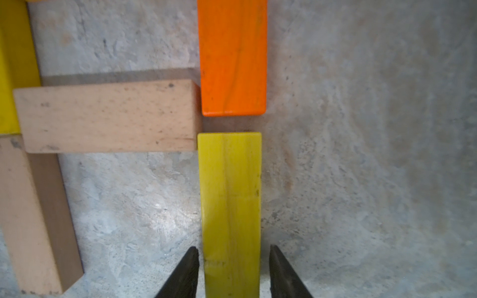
Operator: What is the lateral distance, with direction, from the gripper tips to the tan crossbar at column 108, row 116?
A) 0.059 m left B) 0.059 m right
Robot: A
Operator: Looking through the gripper camera, what's the vertical distance between the gripper's aim line and the tan crossbar at column 108, row 116?
A) 0.069 m up B) 0.069 m down
Robot: A
Operator: Tell me how to nudge the arm so it's aiming right at the yellow block at column 231, row 206.
A) 0.001 m left, 0.033 m up B) 0.001 m left, 0.033 m down
Robot: A
Operator: How far in front of the tool tip does the tan crossbar at column 108, row 116 sit along the approach axis, ignoring sideways offset (m)?
Robot: 0.016 m
Operator: What depth would a depth sensor at the camera report for the yellow block at column 231, row 206?
A) 0.048 m B) 0.080 m C) 0.135 m D) 0.028 m
Robot: B
Operator: how much further forward from the fingertips to the orange bar at column 232, row 56
A) 0.082 m B) 0.019 m C) 0.170 m D) 0.040 m
Robot: B
